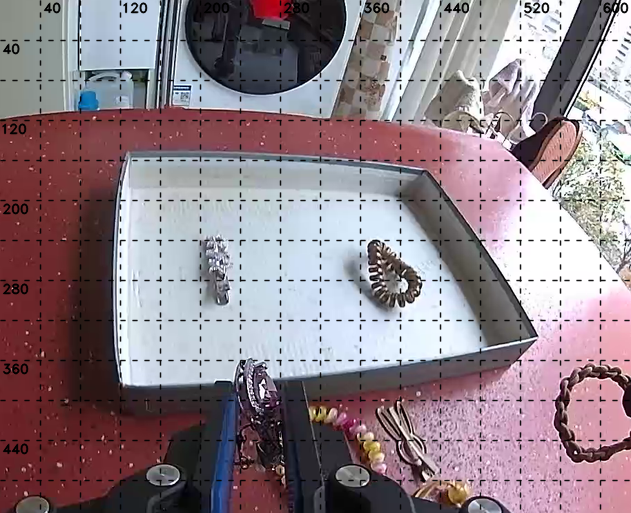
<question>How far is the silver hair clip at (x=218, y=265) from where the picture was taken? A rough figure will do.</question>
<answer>Looks like 29 cm.</answer>
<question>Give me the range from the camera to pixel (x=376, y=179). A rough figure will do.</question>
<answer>I'd say 41 cm.</answer>
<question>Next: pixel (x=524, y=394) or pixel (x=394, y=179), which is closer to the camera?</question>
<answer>Pixel (x=524, y=394) is the nearer one.</answer>
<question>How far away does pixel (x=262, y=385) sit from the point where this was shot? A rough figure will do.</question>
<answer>About 12 cm.</answer>
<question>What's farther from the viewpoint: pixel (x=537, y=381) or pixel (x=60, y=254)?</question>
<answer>Pixel (x=537, y=381), it's more distant.</answer>
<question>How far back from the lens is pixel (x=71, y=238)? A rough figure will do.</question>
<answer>It's 28 cm away.</answer>
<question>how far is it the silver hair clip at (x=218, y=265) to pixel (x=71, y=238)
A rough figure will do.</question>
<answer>About 12 cm apart.</answer>
